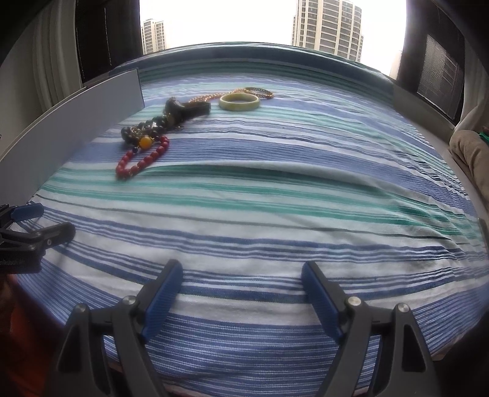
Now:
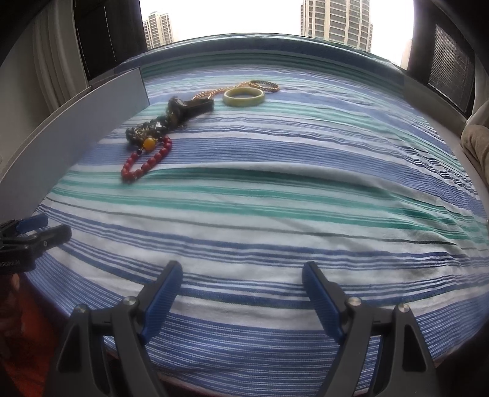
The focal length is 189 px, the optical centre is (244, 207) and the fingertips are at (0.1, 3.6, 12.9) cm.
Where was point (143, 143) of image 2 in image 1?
[140, 141]
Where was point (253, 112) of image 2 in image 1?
[249, 116]
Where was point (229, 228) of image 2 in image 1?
[231, 223]
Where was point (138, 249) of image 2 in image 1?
[134, 245]
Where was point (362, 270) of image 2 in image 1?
[366, 262]
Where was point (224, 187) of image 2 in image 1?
[223, 184]
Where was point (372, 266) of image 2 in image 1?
[375, 259]
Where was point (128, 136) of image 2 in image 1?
[124, 134]
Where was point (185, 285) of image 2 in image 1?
[187, 283]
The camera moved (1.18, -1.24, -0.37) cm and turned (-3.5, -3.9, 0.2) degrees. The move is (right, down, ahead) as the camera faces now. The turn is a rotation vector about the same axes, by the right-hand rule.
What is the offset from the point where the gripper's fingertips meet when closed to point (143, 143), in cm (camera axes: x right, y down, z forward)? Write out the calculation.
Same point in image 1: (140, 141)
Lens distortion: noticeable, but triangulation still works here
Without the rotation = (140, 141) rotated by (3.5, 3.9, -0.2) degrees = (154, 131)
Parallax in y = 131 - 143 = -12 px
Pixels from centre = 131 - 207 = -76 px
Depth = (focal length * move down - pixels from centre * move ahead) / parallax = (189 * (-1.24) - (-76) * (-0.37)) / (-12) = (-234.36 - 28.12) / (-12) = -262.48 / (-12) = 21.9 cm
Right of the camera: about -13.7 cm
Down from the camera: about -8.7 cm
From the fingertips = (right, down, depth) - fingertips = (-13.7, -8.7, 21.9) - (0.1, 3.6, 12.9) = (-13.8, -12.3, 9.0) cm
Is that point where the fingertips would close? no
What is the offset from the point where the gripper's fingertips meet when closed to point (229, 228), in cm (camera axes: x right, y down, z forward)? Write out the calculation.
Same point in image 1: (231, 223)
Lens distortion: small
Without the rotation = (231, 223) rotated by (3.5, 3.9, -0.2) degrees = (244, 211)
Parallax in y = 211 - 228 = -17 px
Pixels from centre = 211 - 207 = 4 px
Depth = (focal length * move down - pixels from centre * move ahead) / parallax = (189 * (-1.24) - 4 * (-0.37)) / (-17) = (-234.36 - (-1.48)) / (-17) = -232.88 / (-17) = 13.7 cm
Right of the camera = (x - centre x) * depth / focal length = (229 - 244) * 13.7 / 189 = -1.1 cm
Down from the camera = (y - centre y) * depth / focal length = (228 - 207) * 13.7 / 189 = 1.5 cm
From the fingertips = (right, down, depth) - fingertips = (-1.1, 1.5, 13.7) - (0.1, 3.6, 12.9) = (-1.2, -2.1, 0.8) cm
Is that point where the fingertips would close? no
